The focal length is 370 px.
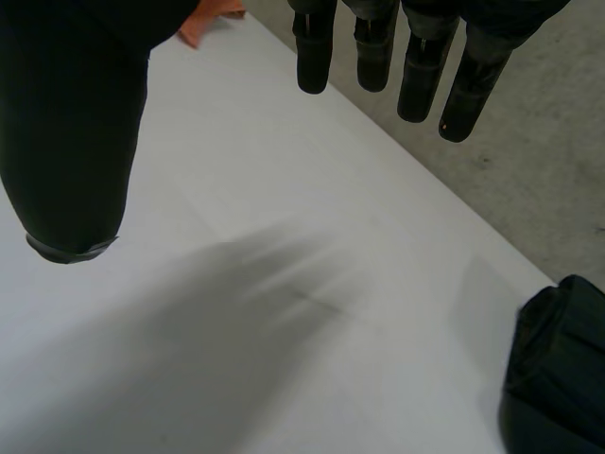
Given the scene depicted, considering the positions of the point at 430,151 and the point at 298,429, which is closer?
the point at 298,429

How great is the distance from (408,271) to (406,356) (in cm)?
10.9

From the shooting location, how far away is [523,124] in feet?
1.973

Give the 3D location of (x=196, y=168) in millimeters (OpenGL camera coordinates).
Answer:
(-84, 45, -304)

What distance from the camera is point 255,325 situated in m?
0.226

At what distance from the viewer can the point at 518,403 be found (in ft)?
0.965

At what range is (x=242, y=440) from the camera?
175mm

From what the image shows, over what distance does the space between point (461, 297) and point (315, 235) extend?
182 millimetres

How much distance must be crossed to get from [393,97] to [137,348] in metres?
0.662

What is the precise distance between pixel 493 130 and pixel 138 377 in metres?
0.651

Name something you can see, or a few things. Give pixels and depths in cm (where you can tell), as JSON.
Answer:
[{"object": "black garment", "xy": [557, 379], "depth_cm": 27.4}, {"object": "orange towel", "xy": [204, 20]}]

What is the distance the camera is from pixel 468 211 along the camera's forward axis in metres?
0.650

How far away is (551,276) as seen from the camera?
624mm

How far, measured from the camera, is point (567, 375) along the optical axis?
0.275 m

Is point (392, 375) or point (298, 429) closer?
point (298, 429)

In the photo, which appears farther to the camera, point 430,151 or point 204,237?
point 430,151

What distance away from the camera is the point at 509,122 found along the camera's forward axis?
2.008ft

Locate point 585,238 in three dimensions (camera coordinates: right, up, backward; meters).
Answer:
(0.456, -0.024, -0.587)
